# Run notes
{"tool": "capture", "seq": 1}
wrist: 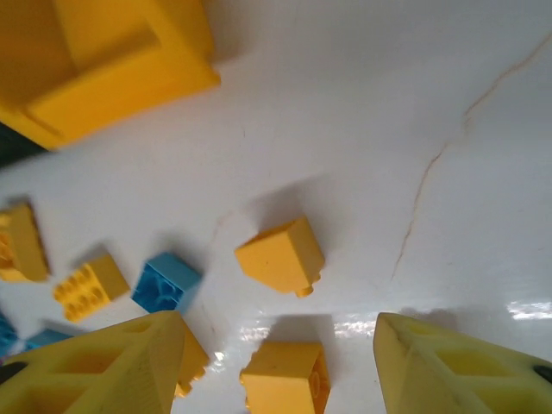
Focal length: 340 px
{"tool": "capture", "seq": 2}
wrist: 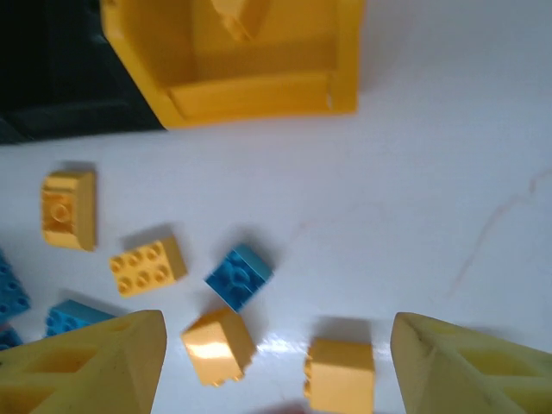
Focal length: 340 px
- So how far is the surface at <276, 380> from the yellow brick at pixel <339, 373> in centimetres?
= 6.4
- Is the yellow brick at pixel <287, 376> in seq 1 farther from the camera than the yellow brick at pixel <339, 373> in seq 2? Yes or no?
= No.
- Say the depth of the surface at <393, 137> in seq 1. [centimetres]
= 16.1
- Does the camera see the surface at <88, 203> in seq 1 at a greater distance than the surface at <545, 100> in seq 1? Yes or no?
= Yes.
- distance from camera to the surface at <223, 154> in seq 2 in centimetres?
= 24.0
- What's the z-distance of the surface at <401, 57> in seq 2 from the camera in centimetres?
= 20.8
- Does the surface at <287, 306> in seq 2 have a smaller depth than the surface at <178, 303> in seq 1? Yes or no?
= No.
